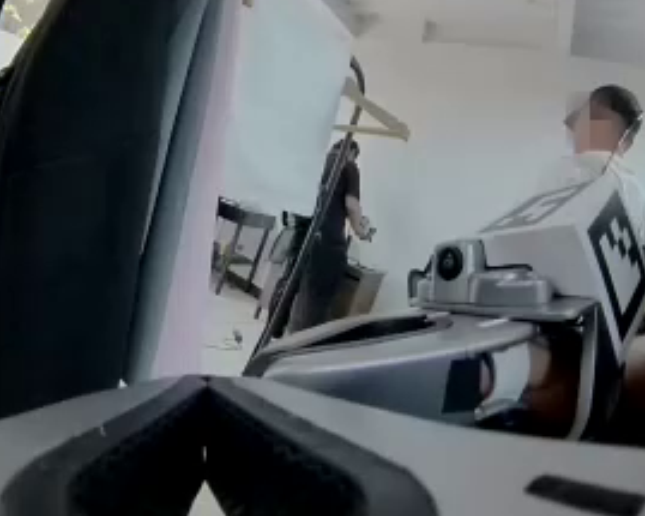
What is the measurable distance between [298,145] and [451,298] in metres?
0.804

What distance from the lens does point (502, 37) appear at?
299.9 cm

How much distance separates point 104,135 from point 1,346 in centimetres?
18.8

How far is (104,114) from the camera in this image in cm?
21.6

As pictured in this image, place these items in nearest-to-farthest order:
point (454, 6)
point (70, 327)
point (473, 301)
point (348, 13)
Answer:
1. point (473, 301)
2. point (70, 327)
3. point (454, 6)
4. point (348, 13)

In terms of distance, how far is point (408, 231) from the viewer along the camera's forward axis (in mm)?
3708

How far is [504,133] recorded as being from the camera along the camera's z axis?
10.855 feet

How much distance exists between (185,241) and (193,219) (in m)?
0.023

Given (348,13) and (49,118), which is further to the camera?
(348,13)

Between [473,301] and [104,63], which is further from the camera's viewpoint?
[104,63]

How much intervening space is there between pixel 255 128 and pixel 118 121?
57.5 centimetres

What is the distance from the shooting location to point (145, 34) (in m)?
0.224

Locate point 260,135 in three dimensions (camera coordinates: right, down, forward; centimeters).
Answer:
(-13.3, -27.9, 79.2)

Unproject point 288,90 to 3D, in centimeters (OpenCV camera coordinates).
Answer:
(-6.4, -40.1, 81.8)

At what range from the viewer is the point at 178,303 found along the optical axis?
355 millimetres

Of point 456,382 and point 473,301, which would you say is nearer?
point 456,382

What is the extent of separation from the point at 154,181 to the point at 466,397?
0.287m

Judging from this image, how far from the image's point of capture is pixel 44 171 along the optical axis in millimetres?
194

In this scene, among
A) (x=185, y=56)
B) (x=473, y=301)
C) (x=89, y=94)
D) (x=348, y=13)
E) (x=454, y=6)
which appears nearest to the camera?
(x=473, y=301)

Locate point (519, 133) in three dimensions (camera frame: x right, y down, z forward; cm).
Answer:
(186.7, -106.9, 326.4)

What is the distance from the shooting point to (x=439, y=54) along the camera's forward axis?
10.990 feet

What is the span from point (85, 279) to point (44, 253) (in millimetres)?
39

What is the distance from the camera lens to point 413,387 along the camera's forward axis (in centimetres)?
12.4
